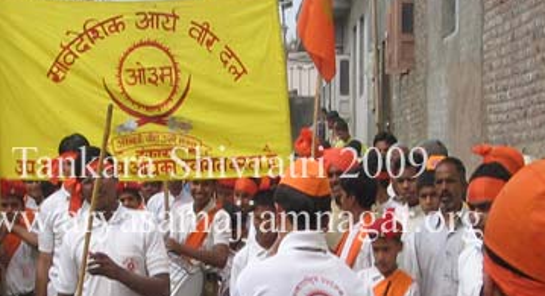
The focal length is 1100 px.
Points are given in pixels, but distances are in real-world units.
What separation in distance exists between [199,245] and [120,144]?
1487 millimetres

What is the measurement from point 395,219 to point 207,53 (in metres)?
1.89

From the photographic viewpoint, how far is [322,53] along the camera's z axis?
8273 millimetres

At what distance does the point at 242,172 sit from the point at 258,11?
1.16 meters

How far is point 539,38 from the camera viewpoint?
927 centimetres

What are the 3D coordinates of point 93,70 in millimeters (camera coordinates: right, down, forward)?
(-1219, -527, 7449)

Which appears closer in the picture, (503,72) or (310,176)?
(310,176)

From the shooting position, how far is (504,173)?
541cm

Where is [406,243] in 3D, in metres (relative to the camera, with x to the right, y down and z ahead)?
(0.81, 0.59, 6.76)

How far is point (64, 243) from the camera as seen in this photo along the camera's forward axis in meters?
6.26

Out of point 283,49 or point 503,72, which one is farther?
point 503,72

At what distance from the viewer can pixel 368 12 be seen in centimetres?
2279

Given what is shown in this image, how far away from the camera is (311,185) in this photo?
461 centimetres

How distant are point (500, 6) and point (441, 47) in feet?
10.3

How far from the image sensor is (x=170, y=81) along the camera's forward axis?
24.6 ft

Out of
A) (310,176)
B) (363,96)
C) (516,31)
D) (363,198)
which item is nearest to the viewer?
(310,176)

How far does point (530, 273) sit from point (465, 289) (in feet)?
11.7

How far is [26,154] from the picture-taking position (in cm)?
725

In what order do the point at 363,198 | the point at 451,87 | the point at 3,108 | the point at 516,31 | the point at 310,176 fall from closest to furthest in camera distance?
1. the point at 310,176
2. the point at 363,198
3. the point at 3,108
4. the point at 516,31
5. the point at 451,87

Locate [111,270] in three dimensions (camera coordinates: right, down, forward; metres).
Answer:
(-0.88, 0.67, 5.94)

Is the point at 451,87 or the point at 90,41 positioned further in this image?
the point at 451,87

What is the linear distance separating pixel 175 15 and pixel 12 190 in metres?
2.00

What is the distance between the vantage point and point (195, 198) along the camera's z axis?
29.8ft
